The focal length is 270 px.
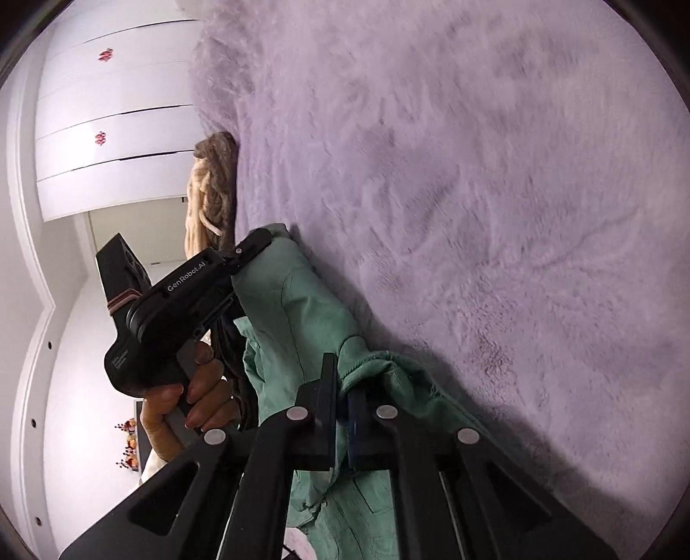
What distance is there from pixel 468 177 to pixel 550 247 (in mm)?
36

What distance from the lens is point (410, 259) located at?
10.3 cm

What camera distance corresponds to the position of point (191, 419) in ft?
0.481

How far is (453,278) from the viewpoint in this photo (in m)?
0.085

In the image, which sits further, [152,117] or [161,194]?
[161,194]

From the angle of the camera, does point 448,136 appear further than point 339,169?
No

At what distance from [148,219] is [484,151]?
2702 mm

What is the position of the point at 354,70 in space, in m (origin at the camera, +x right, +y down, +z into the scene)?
(0.010, -0.135, 0.118)

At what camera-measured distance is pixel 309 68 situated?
0.574 feet

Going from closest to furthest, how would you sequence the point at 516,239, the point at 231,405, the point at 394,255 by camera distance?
1. the point at 516,239
2. the point at 394,255
3. the point at 231,405

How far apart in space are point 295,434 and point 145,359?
121 millimetres

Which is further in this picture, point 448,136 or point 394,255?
point 394,255

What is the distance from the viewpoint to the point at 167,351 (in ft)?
0.470

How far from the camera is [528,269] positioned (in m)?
0.059

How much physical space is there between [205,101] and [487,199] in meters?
0.780

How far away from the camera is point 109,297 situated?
0.134 metres

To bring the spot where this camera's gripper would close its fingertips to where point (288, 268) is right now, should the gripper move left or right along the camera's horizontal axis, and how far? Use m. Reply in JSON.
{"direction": "left", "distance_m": 0.032}

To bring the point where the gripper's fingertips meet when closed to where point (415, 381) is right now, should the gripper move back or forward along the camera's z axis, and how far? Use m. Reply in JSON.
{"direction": "back", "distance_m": 0.028}

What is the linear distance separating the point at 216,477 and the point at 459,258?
0.326 feet

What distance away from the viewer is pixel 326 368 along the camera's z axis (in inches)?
4.22

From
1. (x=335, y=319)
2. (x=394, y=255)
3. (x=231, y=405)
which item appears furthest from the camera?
(x=231, y=405)

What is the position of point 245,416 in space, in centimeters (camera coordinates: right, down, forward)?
(-25.5, 34.4, 65.0)

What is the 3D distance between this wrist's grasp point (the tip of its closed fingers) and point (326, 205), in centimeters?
10.2

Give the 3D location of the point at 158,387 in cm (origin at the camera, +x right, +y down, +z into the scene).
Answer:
(-11.8, 6.3, 13.8)

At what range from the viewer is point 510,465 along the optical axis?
49 millimetres

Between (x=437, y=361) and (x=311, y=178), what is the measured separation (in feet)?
0.515

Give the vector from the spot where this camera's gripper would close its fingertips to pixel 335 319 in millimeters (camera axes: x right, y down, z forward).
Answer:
(-2, -22, 9)
